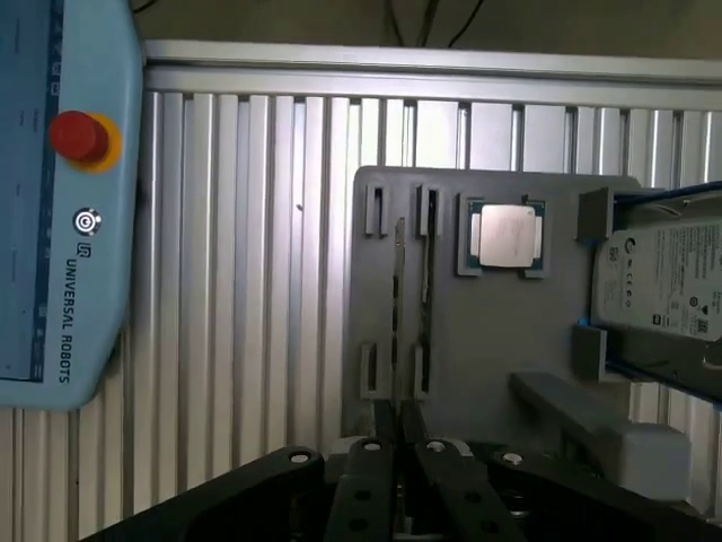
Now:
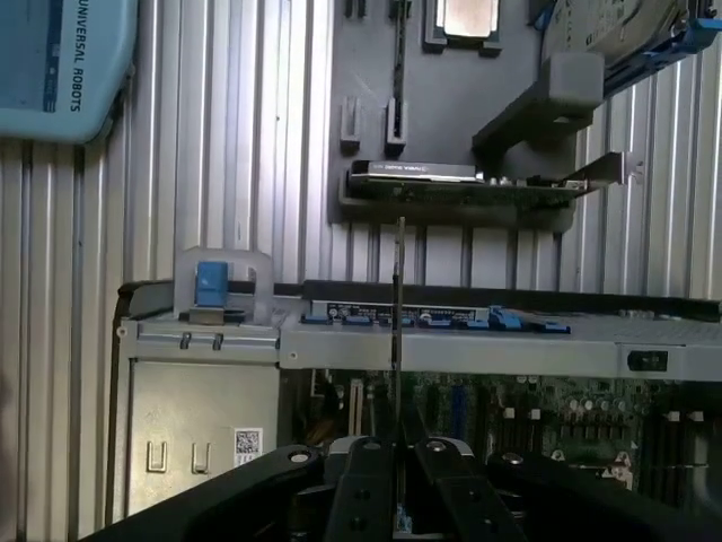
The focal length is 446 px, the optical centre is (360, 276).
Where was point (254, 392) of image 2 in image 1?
out of view
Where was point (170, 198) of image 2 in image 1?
[173, 442]
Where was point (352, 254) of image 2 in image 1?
hidden
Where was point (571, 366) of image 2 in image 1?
out of view
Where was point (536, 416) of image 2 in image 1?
out of view
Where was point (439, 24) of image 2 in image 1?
[473, 252]
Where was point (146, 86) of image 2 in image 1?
[144, 320]
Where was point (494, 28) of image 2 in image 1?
[538, 255]
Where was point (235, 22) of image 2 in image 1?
[240, 244]
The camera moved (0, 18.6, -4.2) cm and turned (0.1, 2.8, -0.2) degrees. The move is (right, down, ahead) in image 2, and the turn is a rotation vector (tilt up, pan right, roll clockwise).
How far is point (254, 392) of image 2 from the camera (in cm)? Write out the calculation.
Same point in image 1: out of view, so can't triangulate
Estimated depth: about 20.2 cm
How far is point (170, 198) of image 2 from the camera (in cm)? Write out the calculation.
Same point in image 1: (173, 442)
Lens distortion: small
Without the rotation = (173, 442) rotated by (-0.1, -2.8, 0.2) degrees = (146, 446)
Parallax in y = 446 - 198 = 248 px
Pixels from centre = 446 - 276 = 170 px
Depth = (focal length * move down - pixels from centre * move ahead) / parallax = (446 * 18.6 - 170 * (-4.2)) / 248 = (8295.6 - (-714)) / 248 = 9009.6 / 248 = 36.3 cm
